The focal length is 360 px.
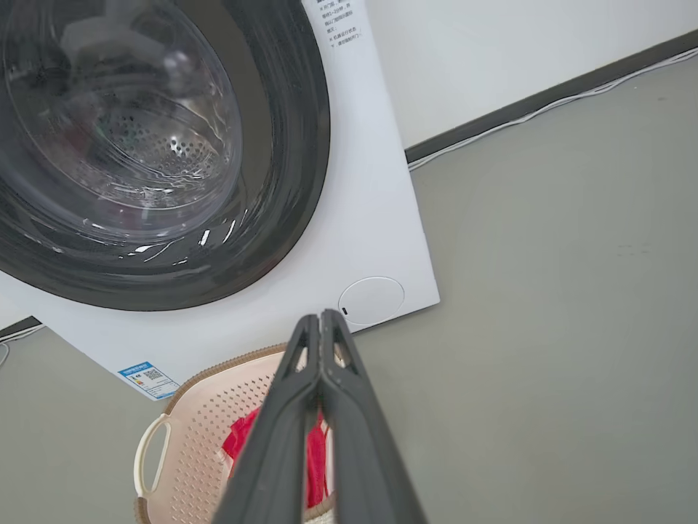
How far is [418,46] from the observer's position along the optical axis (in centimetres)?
93.8

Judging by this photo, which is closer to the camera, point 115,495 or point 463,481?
point 463,481

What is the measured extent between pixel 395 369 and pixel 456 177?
1.959 feet

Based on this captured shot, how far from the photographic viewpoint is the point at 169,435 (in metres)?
0.49

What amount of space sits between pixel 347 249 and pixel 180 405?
358 millimetres

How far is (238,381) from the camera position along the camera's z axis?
0.56 m

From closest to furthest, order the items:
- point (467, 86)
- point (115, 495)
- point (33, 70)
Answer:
point (33, 70) < point (115, 495) < point (467, 86)

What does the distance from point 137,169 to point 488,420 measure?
1.965 feet

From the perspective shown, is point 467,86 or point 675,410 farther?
point 467,86

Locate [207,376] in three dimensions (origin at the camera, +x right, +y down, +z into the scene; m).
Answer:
(-0.225, 0.182, 0.539)

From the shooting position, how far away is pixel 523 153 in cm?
97.2

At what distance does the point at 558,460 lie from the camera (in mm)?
438

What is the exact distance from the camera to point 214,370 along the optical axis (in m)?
0.54

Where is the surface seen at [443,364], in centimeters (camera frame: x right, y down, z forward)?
(15.3, 16.9, 58.7)

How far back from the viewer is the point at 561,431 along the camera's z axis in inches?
18.19

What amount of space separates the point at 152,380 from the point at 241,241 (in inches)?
15.97

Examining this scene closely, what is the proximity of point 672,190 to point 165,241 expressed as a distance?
2.959ft

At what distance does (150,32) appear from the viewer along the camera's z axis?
38.2 cm

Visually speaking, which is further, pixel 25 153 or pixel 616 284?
pixel 616 284

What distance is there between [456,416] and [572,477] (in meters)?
0.15

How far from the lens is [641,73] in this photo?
108.0 centimetres

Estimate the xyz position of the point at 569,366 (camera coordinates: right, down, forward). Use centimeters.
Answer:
(31.4, 15.0, 52.4)

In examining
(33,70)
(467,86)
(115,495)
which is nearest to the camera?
(33,70)
